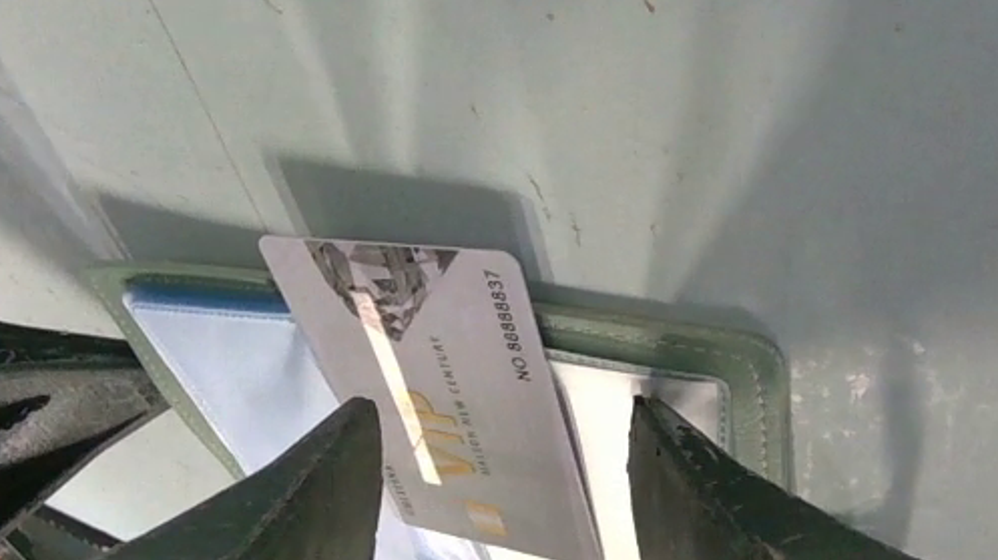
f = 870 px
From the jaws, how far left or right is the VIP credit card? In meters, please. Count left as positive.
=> +0.016
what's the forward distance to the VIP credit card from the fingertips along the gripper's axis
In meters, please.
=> 0.017
